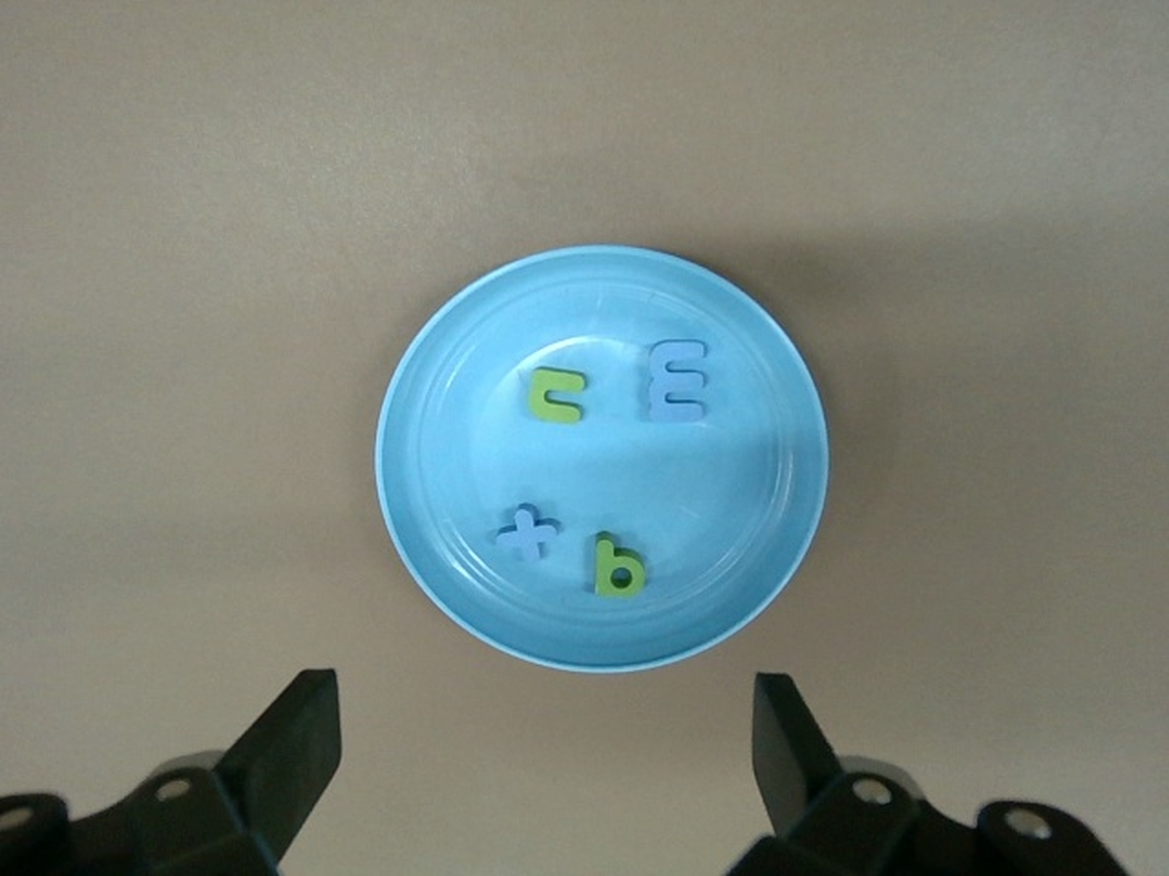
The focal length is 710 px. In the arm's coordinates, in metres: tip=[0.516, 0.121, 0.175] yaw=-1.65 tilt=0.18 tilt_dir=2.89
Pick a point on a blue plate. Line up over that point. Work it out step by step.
Blue plate: at (603, 451)
Going straight down, the gripper lands at: (579, 478)
Error right in the picture ≈ 0.012 m
Error up in the picture ≈ 0.013 m
Picture right, in the arm's axes = (cos(yaw), sin(yaw)) = (cos(-1.65), sin(-1.65)) = (-0.079, -0.997)
Picture up, in the arm's axes = (-sin(yaw), cos(yaw)) = (0.997, -0.079)
Move = error right × picture right + error up × picture up = 0.012 × (-0.079, -0.997) + 0.013 × (0.997, -0.079) = (0.012, -0.013) m
Target = tip + move = (0.516, 0.121) + (0.012, -0.013) = (0.528, 0.108) m
Distance to move = √(0.012² + (-0.013)²) = 0.018 m
Lined up already (within 0.02 m)? 0.018 < 0.02, so yes
